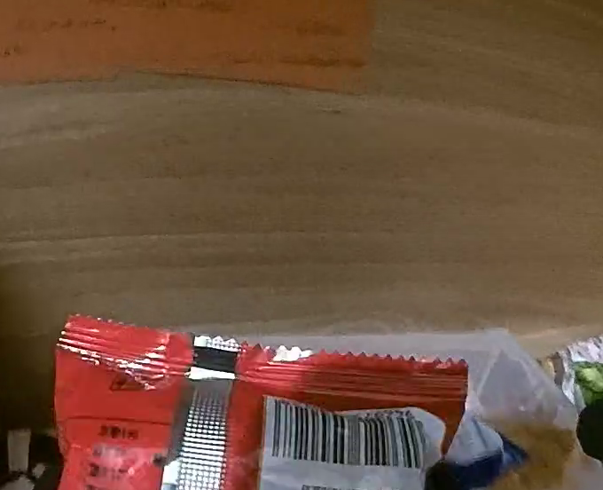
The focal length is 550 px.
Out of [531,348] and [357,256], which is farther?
[531,348]

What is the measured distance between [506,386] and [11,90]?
32.1cm

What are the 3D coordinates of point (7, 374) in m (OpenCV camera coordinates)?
(-0.164, 0.068, 0.266)

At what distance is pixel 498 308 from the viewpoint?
14.90 inches

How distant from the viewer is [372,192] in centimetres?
29.8

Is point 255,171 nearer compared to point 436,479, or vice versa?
point 436,479

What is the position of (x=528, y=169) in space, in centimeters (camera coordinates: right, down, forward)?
(14.5, -5.2, 32.8)

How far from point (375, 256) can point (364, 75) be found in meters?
0.107

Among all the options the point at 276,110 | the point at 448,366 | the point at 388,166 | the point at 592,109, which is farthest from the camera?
the point at 592,109

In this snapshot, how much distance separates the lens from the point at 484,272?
0.356 m

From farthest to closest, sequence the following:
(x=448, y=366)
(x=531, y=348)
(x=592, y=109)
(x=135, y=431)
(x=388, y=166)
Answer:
(x=531, y=348) → (x=592, y=109) → (x=388, y=166) → (x=448, y=366) → (x=135, y=431)

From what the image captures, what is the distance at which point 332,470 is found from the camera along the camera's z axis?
8.9cm

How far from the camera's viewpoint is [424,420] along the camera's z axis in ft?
0.346

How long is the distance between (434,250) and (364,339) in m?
0.075

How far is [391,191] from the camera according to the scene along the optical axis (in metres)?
0.302

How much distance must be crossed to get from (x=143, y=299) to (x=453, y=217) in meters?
0.188

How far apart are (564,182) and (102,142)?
0.290 meters

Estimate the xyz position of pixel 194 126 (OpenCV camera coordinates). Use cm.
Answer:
(-4.9, -5.6, 24.9)

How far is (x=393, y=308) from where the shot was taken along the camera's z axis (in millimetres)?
342

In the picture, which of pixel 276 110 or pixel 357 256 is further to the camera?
pixel 357 256

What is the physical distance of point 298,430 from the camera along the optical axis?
94 mm

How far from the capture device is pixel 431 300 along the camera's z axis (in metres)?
0.351

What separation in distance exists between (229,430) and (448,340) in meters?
0.252
